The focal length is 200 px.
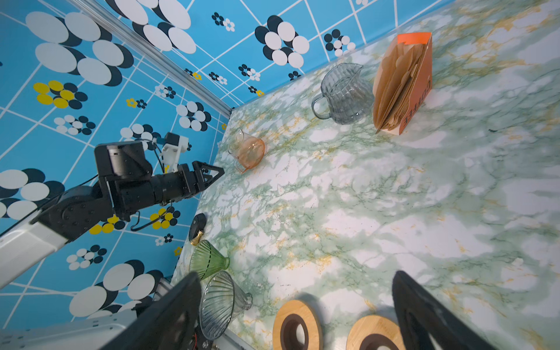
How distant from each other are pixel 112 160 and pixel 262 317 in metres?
0.405

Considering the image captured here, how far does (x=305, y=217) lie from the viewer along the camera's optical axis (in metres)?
0.442

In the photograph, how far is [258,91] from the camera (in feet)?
2.783

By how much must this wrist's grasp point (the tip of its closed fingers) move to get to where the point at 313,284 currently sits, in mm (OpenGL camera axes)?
(34, -155, -278)

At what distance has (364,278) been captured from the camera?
0.324 metres

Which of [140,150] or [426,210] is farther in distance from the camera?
[140,150]

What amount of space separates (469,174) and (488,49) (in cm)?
22.5

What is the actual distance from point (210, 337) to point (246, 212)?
0.903 ft

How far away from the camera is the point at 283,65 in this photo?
0.706m

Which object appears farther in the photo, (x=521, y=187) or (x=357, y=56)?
(x=357, y=56)

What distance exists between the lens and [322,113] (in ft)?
1.780

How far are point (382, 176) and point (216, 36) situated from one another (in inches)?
27.06

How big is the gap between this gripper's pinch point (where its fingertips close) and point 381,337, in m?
0.258

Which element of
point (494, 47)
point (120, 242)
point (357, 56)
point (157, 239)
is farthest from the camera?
point (157, 239)

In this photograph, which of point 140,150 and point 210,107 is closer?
point 140,150

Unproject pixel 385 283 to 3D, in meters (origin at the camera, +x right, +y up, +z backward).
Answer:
(0.138, -0.165, -0.304)

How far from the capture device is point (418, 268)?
28.5 centimetres

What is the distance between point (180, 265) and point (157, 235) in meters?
0.156

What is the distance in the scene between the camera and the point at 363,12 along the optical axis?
1.668 ft

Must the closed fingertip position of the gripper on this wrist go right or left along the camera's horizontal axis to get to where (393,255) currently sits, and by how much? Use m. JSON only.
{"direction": "right", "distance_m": 0.155}

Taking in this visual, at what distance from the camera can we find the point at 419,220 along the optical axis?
30.8 centimetres

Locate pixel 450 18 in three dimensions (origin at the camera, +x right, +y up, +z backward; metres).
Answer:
(0.325, 0.303, -0.412)

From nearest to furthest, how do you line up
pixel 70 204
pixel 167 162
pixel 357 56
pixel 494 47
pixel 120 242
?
pixel 70 204
pixel 494 47
pixel 167 162
pixel 357 56
pixel 120 242

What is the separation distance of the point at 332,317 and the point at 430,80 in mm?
433

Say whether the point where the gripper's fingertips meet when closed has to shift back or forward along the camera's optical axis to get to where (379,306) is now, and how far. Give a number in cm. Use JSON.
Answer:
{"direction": "forward", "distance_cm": 20.3}

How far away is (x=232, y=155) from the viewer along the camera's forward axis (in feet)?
2.384

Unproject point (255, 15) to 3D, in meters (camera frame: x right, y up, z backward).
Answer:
(-0.124, 0.434, -0.581)
